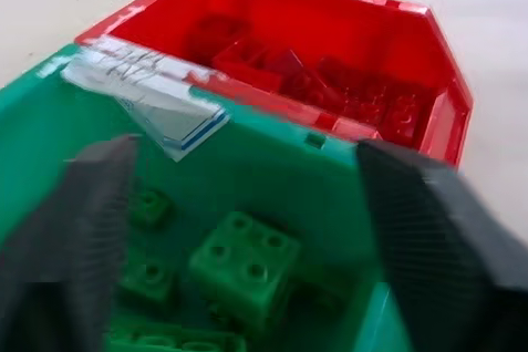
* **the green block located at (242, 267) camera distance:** 164 millimetres.
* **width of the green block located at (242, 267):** 39 millimetres.
